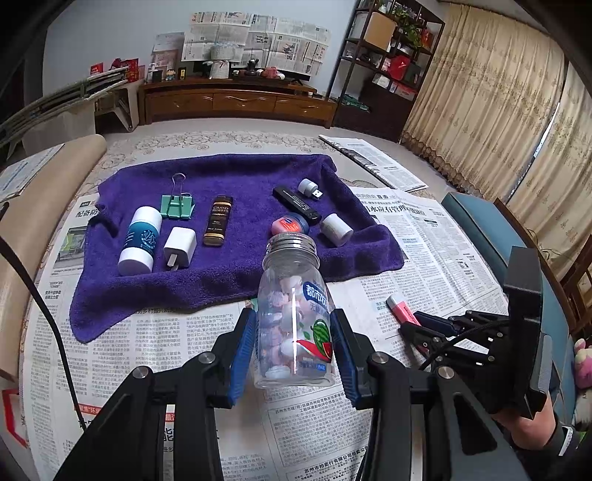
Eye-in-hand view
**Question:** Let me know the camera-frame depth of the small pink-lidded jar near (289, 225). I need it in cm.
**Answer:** 25.3 centimetres.

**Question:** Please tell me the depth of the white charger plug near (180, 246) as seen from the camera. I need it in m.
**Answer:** Close to 0.194 metres.

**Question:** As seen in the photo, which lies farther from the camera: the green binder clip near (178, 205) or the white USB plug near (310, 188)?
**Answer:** The white USB plug is more distant.

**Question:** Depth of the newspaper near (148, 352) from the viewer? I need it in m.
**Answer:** Close to 0.152 metres.

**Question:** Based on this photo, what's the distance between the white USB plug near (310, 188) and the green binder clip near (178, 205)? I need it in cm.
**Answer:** Approximately 18.2 centimetres.

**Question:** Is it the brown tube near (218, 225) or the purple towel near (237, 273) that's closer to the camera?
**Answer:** It's the purple towel.

